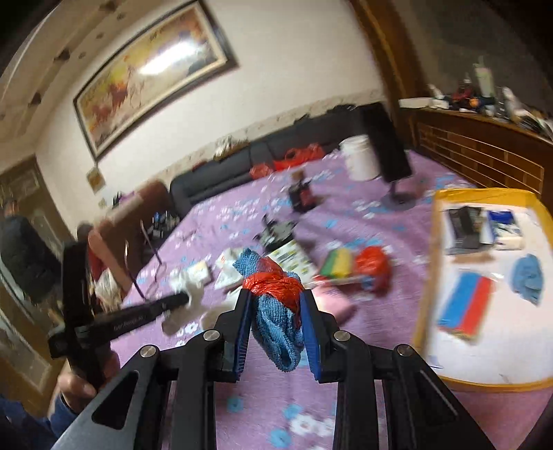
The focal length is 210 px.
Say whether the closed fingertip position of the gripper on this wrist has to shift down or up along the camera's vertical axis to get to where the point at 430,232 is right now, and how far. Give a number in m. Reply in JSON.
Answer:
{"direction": "up", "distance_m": 0.048}

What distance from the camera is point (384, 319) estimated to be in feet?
0.671

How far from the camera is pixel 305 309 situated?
101mm

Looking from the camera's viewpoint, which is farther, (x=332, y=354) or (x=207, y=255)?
(x=207, y=255)

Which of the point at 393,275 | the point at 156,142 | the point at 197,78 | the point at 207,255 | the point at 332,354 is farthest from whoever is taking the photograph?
the point at 156,142

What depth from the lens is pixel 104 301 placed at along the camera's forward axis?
1246mm

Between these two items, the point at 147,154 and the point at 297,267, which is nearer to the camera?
the point at 297,267

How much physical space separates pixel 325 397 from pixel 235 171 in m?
1.597

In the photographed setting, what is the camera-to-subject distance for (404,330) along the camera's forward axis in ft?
0.597

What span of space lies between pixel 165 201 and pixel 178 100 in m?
0.958

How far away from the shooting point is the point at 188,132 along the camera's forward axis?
64.79 inches

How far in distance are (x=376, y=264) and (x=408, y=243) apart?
0.306 ft

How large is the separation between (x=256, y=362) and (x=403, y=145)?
436mm

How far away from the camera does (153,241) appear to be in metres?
1.422

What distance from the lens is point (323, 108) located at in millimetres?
1537

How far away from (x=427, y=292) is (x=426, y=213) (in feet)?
0.617

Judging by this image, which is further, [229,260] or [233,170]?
[233,170]

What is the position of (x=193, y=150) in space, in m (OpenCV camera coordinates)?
(-0.736, -0.822, 1.740)

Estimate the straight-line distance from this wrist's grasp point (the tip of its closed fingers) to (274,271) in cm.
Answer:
1.7

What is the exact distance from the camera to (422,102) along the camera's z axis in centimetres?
84.9

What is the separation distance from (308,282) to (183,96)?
197.0 cm

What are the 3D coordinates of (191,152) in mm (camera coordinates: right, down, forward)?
(-748, -805, 1747)

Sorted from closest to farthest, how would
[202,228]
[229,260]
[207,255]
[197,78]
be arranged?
[229,260], [207,255], [202,228], [197,78]

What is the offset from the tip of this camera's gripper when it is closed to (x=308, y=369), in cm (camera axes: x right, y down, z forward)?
(3.7, 10.1, 6.4)

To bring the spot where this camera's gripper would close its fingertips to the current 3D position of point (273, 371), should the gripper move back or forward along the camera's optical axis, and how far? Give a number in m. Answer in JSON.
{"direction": "forward", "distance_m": 0.075}

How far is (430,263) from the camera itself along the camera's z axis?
0.228 meters

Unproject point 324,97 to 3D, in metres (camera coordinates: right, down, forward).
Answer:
(0.439, -1.211, 1.480)
